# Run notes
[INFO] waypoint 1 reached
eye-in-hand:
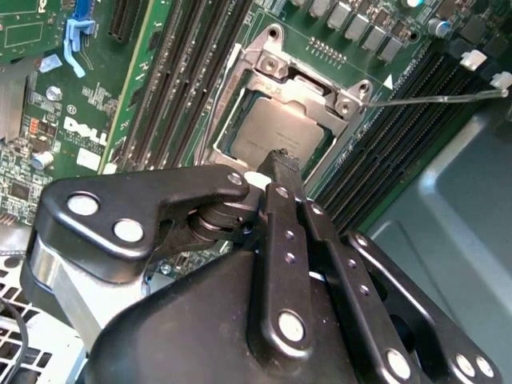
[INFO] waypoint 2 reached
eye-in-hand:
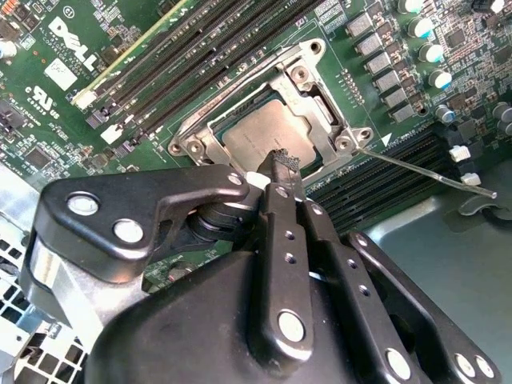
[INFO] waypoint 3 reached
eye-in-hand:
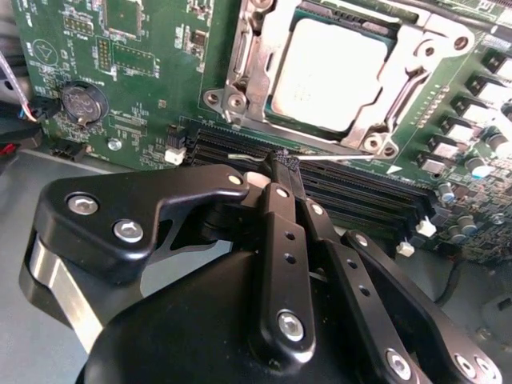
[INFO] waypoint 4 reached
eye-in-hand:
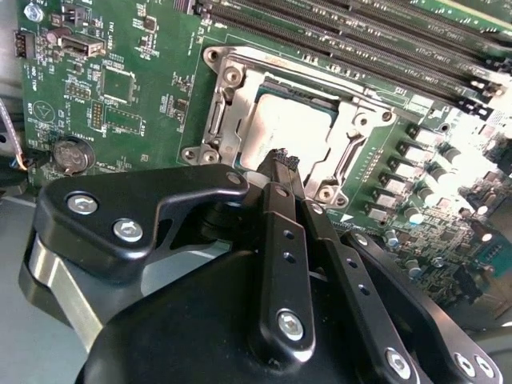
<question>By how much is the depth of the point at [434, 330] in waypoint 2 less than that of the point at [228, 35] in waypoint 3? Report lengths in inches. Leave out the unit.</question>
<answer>1.9</answer>
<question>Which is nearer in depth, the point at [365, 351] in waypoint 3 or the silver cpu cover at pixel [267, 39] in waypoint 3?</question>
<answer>point at [365, 351] in waypoint 3</answer>
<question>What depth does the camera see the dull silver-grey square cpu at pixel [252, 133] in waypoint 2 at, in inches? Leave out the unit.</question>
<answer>6.7</answer>
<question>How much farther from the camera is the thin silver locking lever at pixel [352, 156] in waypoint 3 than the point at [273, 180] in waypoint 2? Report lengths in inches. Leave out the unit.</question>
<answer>1.1</answer>
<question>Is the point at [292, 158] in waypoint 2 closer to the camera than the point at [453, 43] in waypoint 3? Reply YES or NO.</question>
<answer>NO</answer>
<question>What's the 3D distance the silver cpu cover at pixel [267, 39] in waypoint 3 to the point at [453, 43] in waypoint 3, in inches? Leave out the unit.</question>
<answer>3.0</answer>
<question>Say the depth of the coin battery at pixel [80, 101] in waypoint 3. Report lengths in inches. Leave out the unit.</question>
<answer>6.4</answer>
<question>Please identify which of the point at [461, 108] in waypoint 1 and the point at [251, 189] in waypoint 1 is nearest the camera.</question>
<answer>point at [251, 189] in waypoint 1</answer>
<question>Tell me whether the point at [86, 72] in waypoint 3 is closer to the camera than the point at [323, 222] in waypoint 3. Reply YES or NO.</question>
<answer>NO</answer>
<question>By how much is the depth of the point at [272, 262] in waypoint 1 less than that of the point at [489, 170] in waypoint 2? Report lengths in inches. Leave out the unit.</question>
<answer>4.4</answer>
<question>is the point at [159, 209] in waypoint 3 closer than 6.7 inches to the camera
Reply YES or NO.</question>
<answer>YES</answer>
